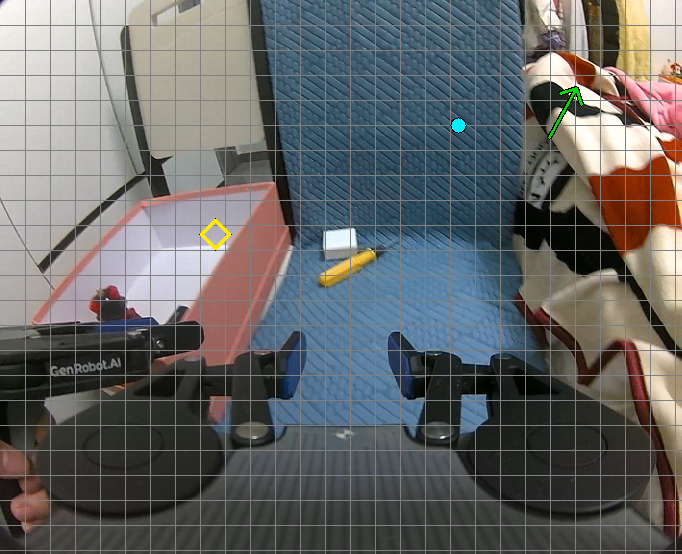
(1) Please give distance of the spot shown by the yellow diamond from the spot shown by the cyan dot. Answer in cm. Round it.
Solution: 45 cm
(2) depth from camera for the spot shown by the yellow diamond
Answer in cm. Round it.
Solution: 55 cm
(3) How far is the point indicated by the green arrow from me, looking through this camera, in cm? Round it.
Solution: 34 cm
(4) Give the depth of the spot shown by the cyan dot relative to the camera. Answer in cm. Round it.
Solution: 38 cm
